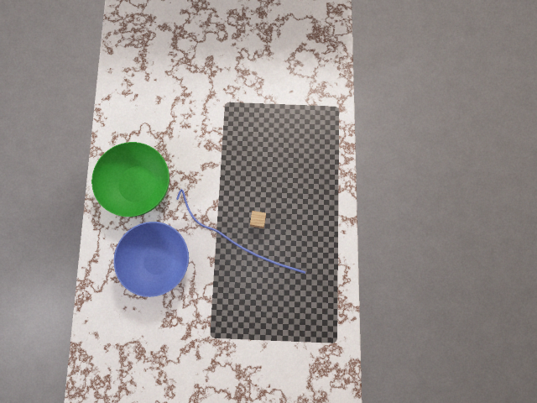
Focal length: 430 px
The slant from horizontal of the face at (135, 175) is 0°.
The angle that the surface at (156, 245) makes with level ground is 7°.
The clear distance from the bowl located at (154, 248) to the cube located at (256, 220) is 0.148 metres.
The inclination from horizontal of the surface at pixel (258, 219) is 0°.
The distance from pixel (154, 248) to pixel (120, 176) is 0.192 metres.
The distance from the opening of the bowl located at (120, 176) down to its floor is 0.053 metres.
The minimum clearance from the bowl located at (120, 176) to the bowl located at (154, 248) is 0.020 metres.
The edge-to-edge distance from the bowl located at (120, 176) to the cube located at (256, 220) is 0.198 metres.
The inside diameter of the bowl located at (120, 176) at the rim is 0.170 metres.
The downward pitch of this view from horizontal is 79°.
